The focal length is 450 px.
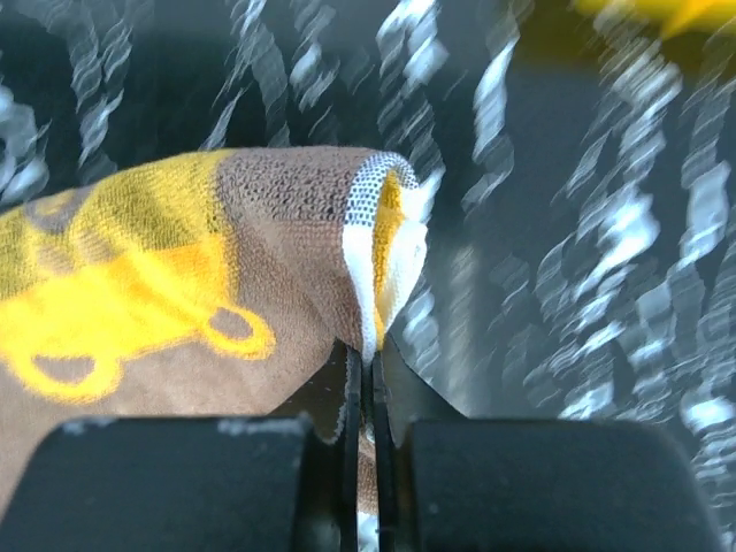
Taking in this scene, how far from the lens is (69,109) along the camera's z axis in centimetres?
18.8

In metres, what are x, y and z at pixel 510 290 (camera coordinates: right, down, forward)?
(0.075, 0.005, 0.246)

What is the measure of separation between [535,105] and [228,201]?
173mm

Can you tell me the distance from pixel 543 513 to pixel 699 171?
0.991 ft

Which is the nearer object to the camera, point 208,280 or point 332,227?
point 332,227

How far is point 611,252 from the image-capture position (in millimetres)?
256

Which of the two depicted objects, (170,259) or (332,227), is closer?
(332,227)

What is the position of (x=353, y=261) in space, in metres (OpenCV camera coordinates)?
(-0.005, -0.005, 0.112)

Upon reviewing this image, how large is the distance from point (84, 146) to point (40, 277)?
0.06 meters

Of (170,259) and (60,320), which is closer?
(170,259)

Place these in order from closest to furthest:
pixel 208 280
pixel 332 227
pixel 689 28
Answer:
pixel 332 227 < pixel 208 280 < pixel 689 28

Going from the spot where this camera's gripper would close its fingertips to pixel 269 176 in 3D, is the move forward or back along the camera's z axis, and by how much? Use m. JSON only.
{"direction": "back", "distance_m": 0.019}

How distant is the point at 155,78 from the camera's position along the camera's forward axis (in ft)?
0.63

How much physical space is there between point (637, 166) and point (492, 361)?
136mm

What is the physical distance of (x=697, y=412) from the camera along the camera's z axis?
29.0cm

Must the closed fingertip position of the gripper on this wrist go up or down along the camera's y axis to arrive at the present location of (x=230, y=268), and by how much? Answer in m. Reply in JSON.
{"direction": "up", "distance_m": 0.023}

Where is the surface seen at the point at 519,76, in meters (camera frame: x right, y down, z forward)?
(0.074, -0.104, 0.227)

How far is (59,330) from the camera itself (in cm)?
17.7

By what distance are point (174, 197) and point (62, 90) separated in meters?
0.09

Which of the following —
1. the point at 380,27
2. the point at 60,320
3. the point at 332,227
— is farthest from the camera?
the point at 380,27

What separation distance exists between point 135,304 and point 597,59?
0.25m

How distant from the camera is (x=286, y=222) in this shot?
0.403 ft

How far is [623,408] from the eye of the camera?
27.7 centimetres

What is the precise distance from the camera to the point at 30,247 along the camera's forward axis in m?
0.17

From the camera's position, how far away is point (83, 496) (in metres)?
0.03

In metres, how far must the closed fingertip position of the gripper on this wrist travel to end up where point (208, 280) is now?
0.06

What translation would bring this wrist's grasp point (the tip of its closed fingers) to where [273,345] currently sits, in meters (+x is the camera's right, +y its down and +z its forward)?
(-0.032, 0.003, 0.003)
